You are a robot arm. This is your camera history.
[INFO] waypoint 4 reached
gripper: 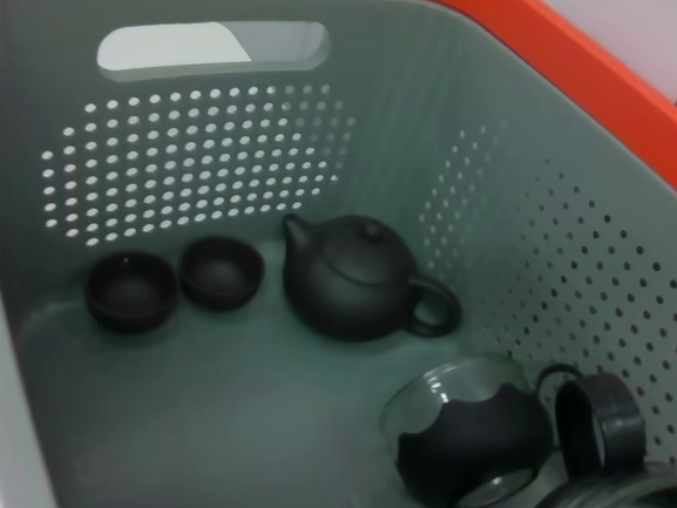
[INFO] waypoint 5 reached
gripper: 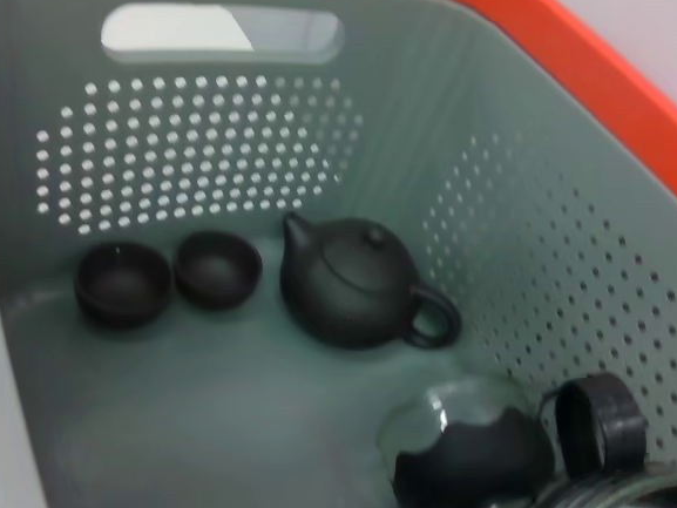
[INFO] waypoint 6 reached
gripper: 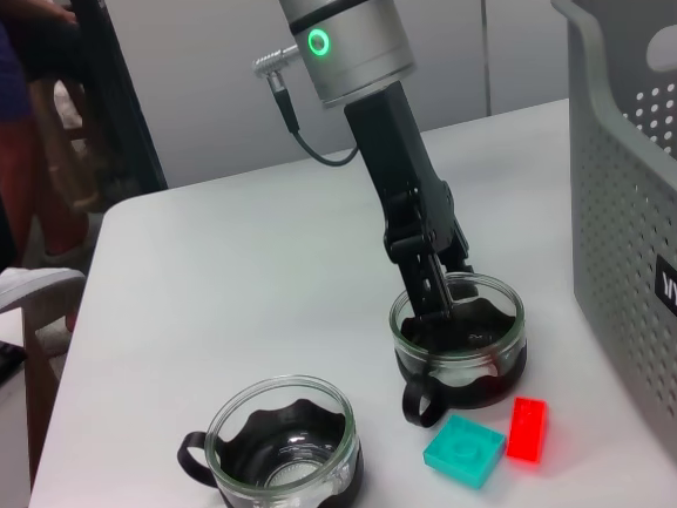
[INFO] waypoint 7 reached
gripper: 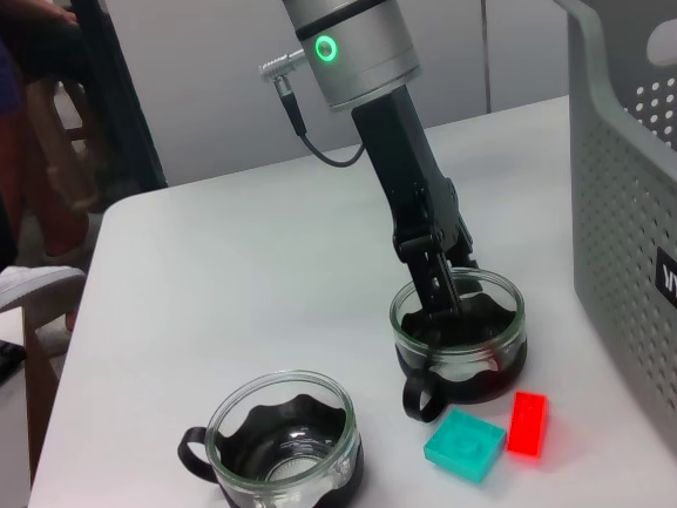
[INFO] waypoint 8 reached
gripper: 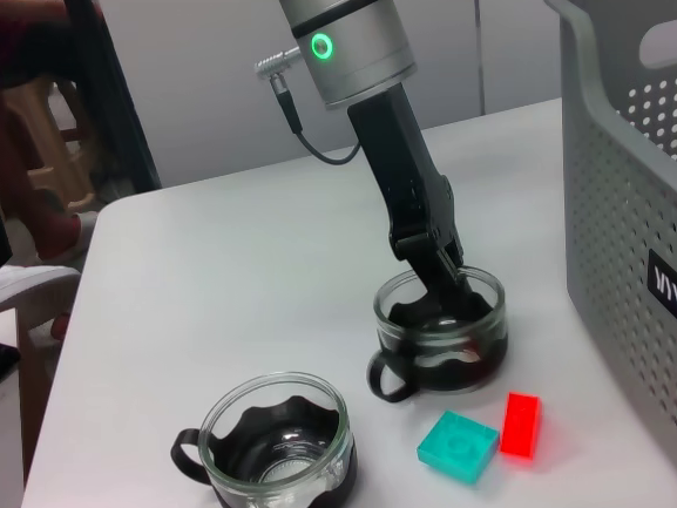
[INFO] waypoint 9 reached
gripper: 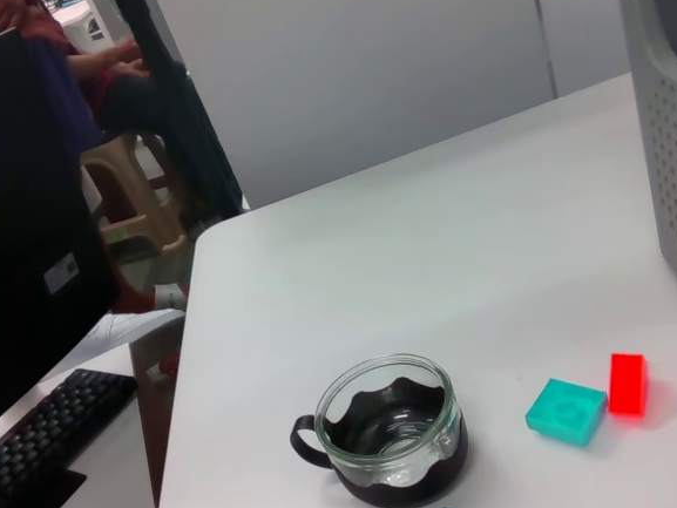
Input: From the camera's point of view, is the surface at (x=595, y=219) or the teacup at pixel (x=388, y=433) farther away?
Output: That would be the surface at (x=595, y=219).
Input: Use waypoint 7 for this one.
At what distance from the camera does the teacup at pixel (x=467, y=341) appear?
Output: It's about 392 millimetres away.
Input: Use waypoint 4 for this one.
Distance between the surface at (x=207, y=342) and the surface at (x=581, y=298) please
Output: My estimate is 196 millimetres.
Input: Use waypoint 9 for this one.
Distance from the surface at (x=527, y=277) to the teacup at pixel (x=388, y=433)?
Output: Roughly 162 millimetres in a straight line.
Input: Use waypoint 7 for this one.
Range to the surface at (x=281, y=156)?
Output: Its depth is about 812 millimetres.
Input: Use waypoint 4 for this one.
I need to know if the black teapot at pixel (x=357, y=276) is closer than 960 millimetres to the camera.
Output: yes
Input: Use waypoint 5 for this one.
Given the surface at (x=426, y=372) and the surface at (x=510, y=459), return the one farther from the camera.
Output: The surface at (x=426, y=372).
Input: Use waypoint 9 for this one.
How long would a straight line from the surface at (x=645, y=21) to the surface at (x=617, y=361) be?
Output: Best guess: 170 millimetres.
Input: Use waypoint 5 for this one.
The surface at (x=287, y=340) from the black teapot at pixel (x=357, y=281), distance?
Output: It's about 53 millimetres.
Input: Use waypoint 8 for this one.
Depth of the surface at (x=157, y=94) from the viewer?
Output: That's 763 millimetres.
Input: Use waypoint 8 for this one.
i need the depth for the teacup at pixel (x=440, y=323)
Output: Estimated at 397 millimetres.
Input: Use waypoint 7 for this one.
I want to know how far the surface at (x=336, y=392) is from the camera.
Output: 361 millimetres, roughly.
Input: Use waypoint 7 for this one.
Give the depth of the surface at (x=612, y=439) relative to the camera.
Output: Looks like 364 millimetres.
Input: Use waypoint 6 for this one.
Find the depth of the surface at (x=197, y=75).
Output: Roughly 756 millimetres from the viewpoint.
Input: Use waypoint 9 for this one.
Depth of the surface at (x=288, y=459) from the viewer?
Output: It's 426 millimetres away.
